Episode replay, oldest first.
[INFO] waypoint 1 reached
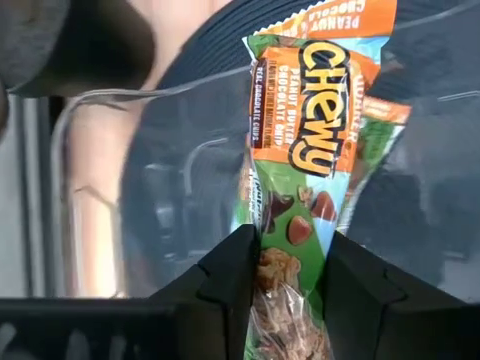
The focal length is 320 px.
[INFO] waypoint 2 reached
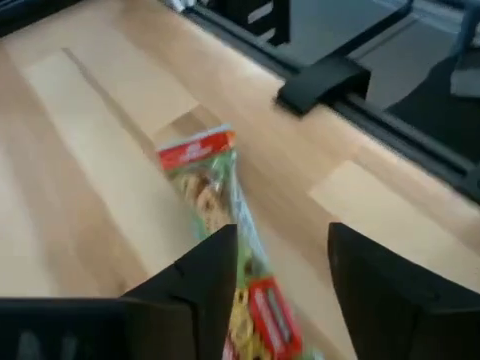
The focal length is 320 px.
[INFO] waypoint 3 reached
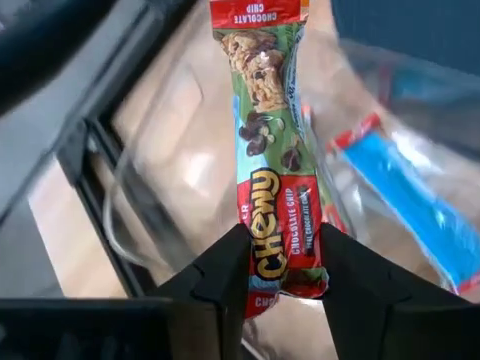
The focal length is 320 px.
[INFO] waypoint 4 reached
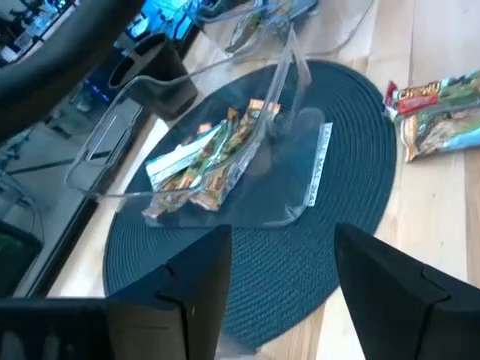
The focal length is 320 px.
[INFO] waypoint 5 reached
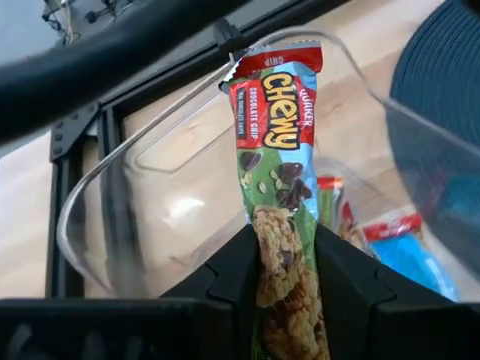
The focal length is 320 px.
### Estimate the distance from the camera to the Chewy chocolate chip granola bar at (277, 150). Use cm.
10.1 cm

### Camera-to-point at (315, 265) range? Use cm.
8.8 cm

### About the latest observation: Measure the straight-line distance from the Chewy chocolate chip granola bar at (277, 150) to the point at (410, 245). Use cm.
12.6 cm

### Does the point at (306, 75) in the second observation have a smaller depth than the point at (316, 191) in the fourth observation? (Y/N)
Y

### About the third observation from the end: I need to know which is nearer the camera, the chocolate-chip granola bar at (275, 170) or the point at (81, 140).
The chocolate-chip granola bar at (275, 170)

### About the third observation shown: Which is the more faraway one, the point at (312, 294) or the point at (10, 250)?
The point at (10, 250)

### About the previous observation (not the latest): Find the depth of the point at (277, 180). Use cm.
32.5 cm

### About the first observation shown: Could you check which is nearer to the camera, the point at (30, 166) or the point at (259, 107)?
The point at (259, 107)

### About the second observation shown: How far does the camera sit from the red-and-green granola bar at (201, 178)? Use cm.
16.7 cm

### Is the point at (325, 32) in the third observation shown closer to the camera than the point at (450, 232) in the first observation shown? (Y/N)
N

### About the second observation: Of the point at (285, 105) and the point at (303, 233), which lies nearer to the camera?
The point at (303, 233)

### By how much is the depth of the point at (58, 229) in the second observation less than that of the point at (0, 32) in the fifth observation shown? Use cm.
286.4 cm

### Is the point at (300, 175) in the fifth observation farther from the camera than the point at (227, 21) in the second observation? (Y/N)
N

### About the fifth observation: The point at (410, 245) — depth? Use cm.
18.1 cm

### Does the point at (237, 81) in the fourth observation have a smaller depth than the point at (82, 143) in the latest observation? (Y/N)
N

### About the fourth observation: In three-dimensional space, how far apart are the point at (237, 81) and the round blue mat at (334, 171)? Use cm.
26.2 cm

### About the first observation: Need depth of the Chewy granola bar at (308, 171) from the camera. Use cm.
8.8 cm

